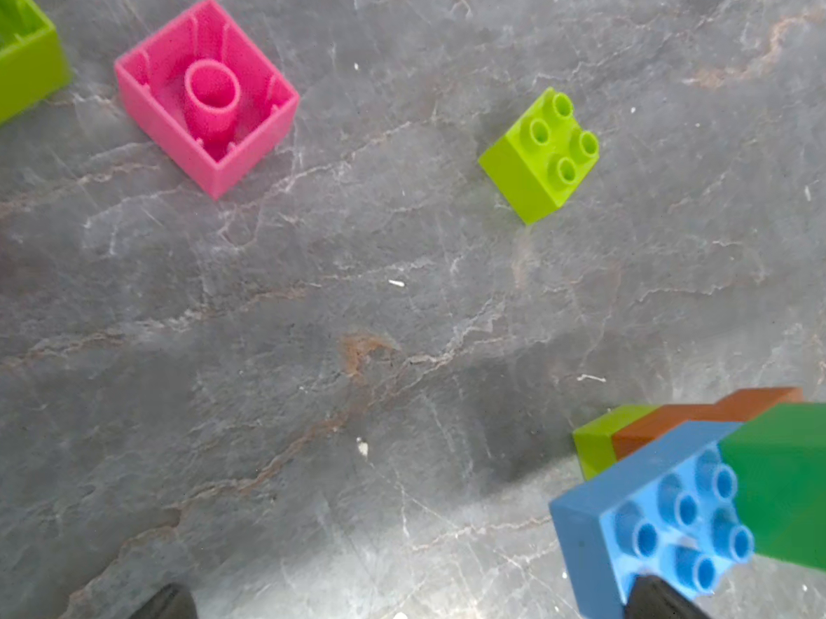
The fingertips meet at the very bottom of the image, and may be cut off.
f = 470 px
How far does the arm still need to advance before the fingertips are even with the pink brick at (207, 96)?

About 3.1in

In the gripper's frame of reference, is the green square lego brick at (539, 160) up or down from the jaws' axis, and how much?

Up 2.6in

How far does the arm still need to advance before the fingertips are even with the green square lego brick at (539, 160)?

About 4.6in

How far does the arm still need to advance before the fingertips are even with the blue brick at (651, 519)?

About 1.0in

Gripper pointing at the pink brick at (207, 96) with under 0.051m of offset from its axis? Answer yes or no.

No

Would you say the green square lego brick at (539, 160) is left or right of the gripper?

Right

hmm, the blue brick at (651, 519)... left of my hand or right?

Right

